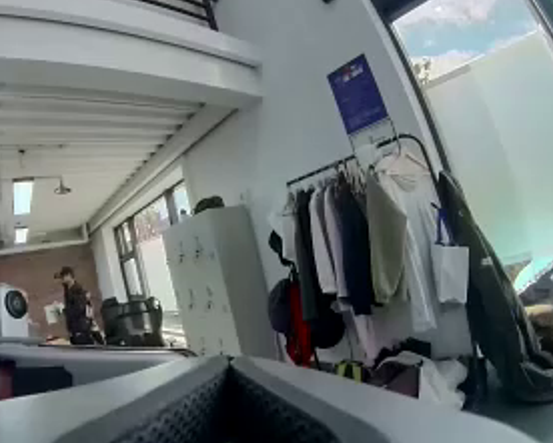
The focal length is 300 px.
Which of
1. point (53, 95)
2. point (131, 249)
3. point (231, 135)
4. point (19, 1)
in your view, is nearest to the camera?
point (19, 1)

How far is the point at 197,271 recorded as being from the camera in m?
2.542

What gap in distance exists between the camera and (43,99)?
175.7 cm

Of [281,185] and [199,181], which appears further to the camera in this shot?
[199,181]

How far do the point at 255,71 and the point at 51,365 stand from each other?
2.704m

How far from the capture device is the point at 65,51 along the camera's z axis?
1.278 m

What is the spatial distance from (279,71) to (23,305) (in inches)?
97.61

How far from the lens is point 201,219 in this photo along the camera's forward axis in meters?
2.438

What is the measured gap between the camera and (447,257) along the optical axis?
1.351 m

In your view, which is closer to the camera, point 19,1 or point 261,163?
point 19,1

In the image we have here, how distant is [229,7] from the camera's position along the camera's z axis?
8.340 feet

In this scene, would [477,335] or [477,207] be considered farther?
[477,207]

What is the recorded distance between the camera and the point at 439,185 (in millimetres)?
1471

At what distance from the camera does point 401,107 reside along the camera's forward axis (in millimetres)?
1724

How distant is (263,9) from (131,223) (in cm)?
421.4

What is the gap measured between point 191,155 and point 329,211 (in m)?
2.050

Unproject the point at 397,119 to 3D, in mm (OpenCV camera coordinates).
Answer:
(741, -608, 1750)

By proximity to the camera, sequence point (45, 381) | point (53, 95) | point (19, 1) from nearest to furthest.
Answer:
point (45, 381) < point (19, 1) < point (53, 95)

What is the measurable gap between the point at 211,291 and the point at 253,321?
0.428 m

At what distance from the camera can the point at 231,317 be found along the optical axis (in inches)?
90.84

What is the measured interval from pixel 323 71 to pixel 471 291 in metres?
1.655

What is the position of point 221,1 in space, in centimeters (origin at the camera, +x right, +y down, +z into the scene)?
(-49.3, -221.7, 260.1)

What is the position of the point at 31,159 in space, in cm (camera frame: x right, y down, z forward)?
(-250.8, -64.4, 248.4)
